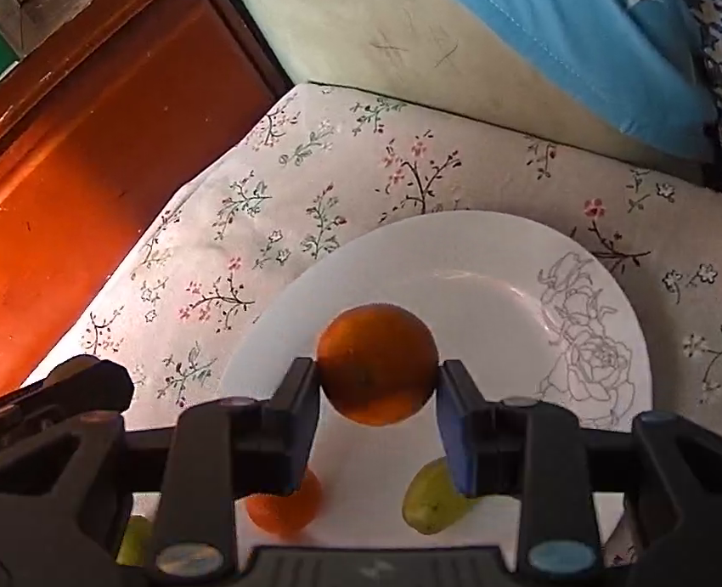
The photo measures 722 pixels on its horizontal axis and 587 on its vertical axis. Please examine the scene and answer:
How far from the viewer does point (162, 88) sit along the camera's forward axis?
424 mm

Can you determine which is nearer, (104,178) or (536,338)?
(536,338)

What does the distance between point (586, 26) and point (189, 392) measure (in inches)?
10.81

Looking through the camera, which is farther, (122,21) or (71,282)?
(71,282)

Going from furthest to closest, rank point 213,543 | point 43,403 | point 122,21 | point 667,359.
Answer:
1. point 122,21
2. point 667,359
3. point 43,403
4. point 213,543

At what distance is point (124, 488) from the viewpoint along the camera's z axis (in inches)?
3.33

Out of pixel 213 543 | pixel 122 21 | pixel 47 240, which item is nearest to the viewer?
pixel 213 543

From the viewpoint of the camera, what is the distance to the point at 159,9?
39.5cm

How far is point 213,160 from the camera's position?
0.474 metres

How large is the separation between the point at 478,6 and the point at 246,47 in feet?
0.831

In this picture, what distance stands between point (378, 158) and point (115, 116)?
19.3cm

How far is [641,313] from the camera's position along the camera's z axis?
23.9 centimetres

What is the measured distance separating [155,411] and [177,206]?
175 mm

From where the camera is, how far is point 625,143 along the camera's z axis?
0.277 m

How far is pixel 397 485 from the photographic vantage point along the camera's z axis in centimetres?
24.9

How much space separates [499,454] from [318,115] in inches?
14.44

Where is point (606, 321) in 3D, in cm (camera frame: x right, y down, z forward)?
(9.4, 1.2, 23.2)

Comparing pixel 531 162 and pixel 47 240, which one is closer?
pixel 531 162

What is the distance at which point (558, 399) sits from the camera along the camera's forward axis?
235 mm

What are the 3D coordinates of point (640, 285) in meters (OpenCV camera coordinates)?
(0.116, -0.001, 0.246)

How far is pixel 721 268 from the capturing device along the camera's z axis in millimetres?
228

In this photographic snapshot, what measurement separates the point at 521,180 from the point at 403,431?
136 millimetres

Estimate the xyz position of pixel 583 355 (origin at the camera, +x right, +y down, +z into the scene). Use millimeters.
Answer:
(85, 25, 233)
